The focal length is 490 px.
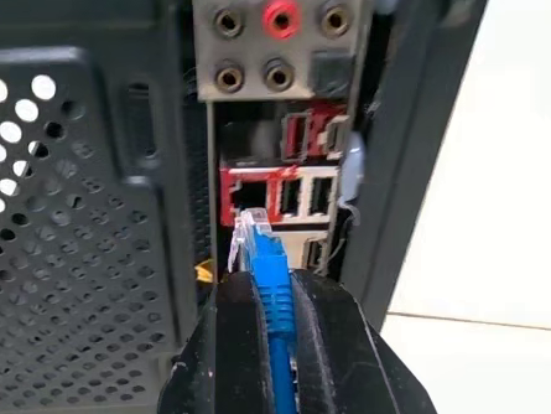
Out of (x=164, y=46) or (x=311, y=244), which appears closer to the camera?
(x=164, y=46)

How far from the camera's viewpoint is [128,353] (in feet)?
0.557

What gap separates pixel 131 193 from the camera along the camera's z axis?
12.7cm

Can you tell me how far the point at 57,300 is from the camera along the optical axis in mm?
147

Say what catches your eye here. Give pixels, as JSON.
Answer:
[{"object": "port", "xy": [239, 201]}, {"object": "blue ethernet cable", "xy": [274, 317]}]

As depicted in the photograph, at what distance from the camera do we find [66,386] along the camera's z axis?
0.173 m

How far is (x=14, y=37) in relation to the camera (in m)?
0.100

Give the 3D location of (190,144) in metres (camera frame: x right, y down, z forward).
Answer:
(-0.022, -0.016, 0.124)

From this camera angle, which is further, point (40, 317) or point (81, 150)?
point (40, 317)

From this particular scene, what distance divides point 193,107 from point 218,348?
69 mm

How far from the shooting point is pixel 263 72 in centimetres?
11.6

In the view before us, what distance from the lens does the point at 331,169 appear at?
13.5 centimetres

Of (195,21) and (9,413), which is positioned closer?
(195,21)

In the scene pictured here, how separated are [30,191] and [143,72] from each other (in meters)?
0.044

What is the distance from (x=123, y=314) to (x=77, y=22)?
0.093 meters

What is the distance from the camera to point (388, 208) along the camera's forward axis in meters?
0.144

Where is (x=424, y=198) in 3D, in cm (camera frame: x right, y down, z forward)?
(4.1, -0.2, 14.4)

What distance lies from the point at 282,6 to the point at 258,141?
0.110ft
